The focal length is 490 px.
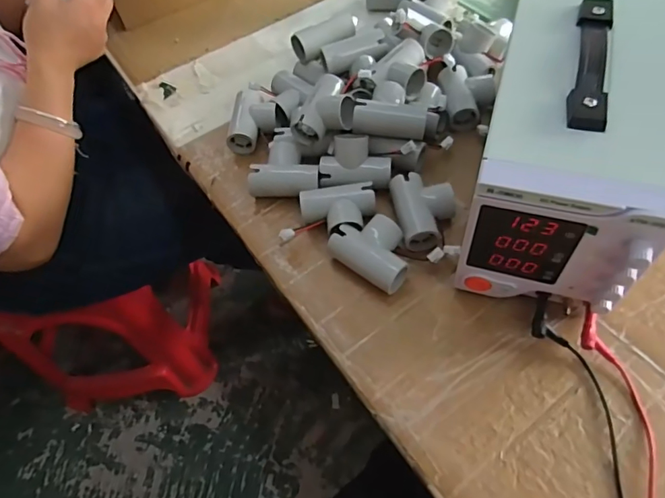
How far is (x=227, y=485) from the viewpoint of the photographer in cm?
106.3

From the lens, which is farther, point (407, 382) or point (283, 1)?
point (283, 1)

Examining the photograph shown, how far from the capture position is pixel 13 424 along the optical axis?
118.1 cm

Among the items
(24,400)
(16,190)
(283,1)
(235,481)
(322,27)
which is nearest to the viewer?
(16,190)

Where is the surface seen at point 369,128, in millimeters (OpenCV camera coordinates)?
(38, -123, 499)

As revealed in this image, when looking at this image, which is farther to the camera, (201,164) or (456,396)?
(201,164)

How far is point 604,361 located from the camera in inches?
15.54

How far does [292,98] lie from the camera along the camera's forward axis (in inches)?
22.28

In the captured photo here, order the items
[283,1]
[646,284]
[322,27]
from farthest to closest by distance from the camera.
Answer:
[283,1]
[322,27]
[646,284]

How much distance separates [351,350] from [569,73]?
0.910ft

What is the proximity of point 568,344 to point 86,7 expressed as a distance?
612 mm

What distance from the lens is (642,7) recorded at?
0.40m

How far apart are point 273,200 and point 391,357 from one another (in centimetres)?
21.5

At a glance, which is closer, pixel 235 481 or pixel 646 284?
pixel 646 284

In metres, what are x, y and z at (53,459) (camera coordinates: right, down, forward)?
(-0.649, 0.490, 1.135)

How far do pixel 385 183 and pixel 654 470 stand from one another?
0.32 m

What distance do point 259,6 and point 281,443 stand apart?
35.01 inches

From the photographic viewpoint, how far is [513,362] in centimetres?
40.2

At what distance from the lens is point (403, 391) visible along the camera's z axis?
400 mm

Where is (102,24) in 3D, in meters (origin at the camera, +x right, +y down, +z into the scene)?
(-0.271, -0.264, 0.575)

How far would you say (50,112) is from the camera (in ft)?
1.87

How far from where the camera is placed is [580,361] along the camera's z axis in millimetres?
397
